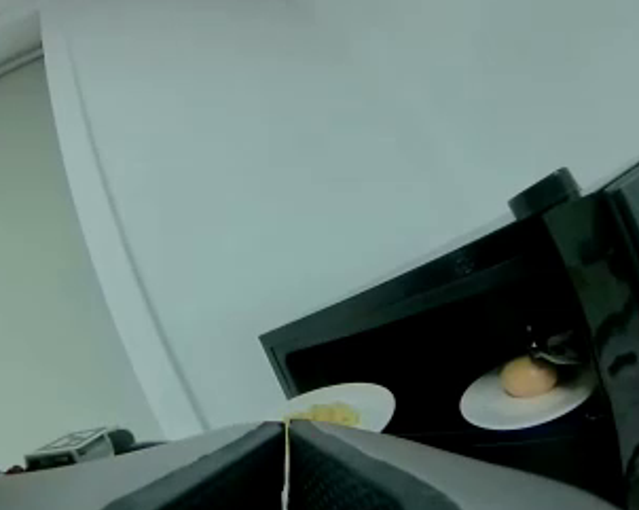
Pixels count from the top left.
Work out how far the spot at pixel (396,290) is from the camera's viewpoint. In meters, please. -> 0.263 m.
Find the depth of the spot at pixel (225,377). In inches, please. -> 29.3 in.
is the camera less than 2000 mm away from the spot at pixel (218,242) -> Yes.
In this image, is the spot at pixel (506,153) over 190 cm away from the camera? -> No.
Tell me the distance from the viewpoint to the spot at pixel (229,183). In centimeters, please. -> 87.8 cm.
